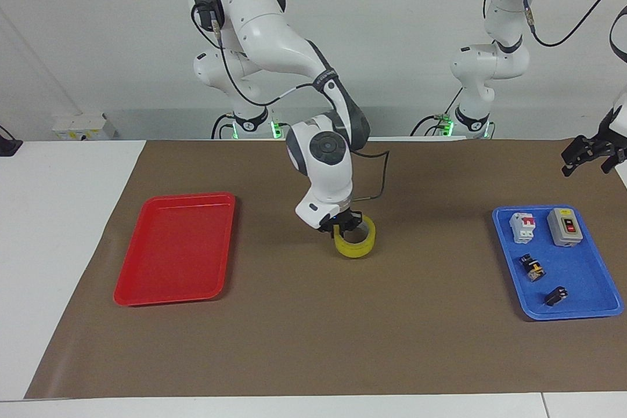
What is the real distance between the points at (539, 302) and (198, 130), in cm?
185.0
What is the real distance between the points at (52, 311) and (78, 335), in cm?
10.4
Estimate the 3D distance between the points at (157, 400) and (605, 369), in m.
1.004
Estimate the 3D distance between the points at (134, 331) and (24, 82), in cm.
161.6
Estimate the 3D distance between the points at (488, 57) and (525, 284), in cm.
69.1
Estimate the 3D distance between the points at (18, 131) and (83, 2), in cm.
97.8
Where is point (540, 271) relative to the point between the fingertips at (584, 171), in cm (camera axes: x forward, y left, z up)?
16.7, 1.0, -24.3
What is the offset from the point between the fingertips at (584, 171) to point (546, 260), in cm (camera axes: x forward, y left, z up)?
21.9, -3.2, -22.1
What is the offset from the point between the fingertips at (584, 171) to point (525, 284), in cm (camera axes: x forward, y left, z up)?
16.8, 5.0, -27.7
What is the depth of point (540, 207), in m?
1.054
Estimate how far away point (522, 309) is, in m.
0.885
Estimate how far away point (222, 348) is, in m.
0.832
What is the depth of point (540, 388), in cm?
79.1
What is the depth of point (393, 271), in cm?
95.8
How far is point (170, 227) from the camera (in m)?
1.018
